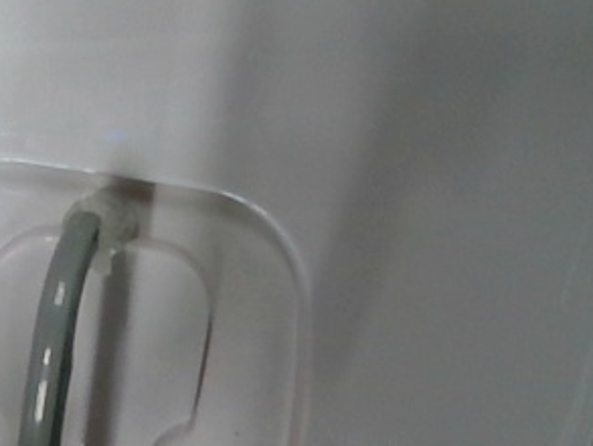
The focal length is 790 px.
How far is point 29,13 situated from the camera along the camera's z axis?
0.203 metres

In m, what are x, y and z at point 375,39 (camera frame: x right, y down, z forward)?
(0.020, -0.049, 0.220)

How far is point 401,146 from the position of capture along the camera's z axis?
22.6 centimetres

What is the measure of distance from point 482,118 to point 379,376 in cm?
7.9

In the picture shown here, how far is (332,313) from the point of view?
9.12 inches

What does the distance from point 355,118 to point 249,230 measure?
42 millimetres

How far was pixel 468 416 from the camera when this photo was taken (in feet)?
0.808

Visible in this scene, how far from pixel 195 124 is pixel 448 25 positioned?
7.4 centimetres

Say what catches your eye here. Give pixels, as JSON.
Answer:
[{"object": "clear handle", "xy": [41, 420]}]

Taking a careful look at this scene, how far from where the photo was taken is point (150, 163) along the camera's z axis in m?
0.214

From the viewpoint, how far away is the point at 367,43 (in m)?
0.219

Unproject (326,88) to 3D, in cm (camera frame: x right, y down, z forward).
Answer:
(0.7, -3.6, 21.8)

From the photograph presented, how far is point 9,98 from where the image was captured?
20.7cm

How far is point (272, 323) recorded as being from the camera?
228mm

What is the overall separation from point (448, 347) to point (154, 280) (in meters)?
0.089
